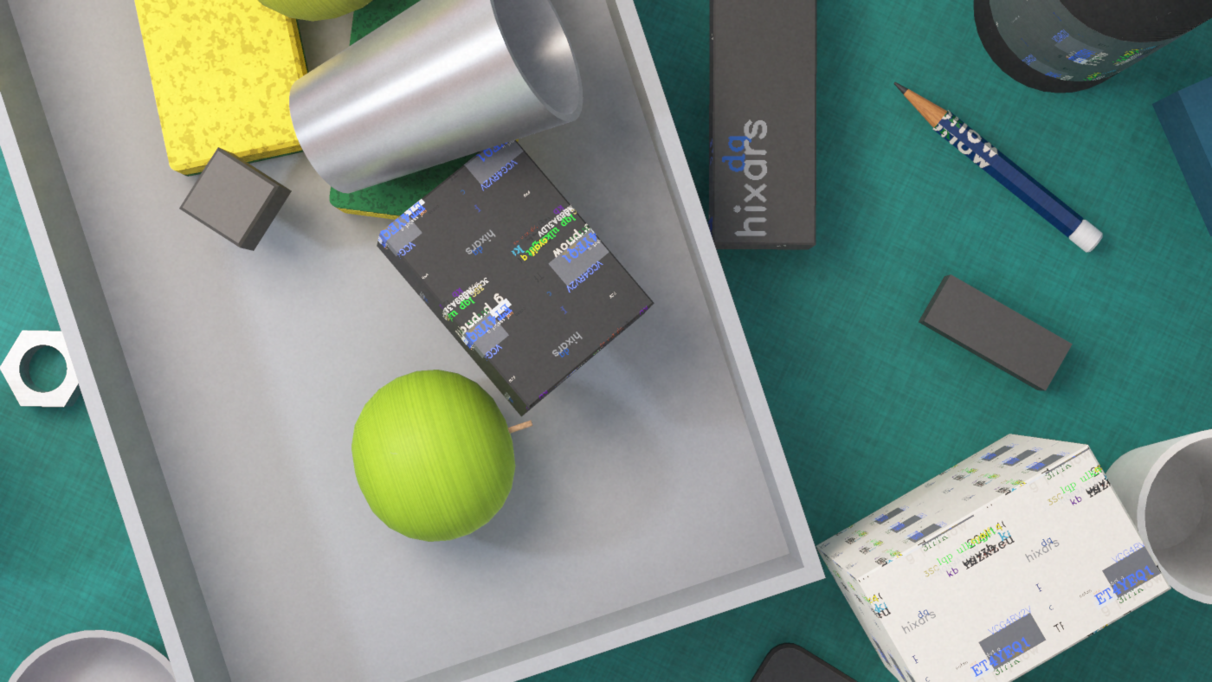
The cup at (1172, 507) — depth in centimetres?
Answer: 98.1 cm.
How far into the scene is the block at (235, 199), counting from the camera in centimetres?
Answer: That's 92.5 cm.
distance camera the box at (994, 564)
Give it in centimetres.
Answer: About 82.3 cm.
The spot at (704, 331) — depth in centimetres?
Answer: It's 98.3 cm away.
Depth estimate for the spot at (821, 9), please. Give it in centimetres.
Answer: The spot at (821, 9) sits about 98.8 cm away.
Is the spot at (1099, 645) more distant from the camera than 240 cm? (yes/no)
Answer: no
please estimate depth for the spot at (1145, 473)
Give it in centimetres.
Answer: About 87.7 cm.
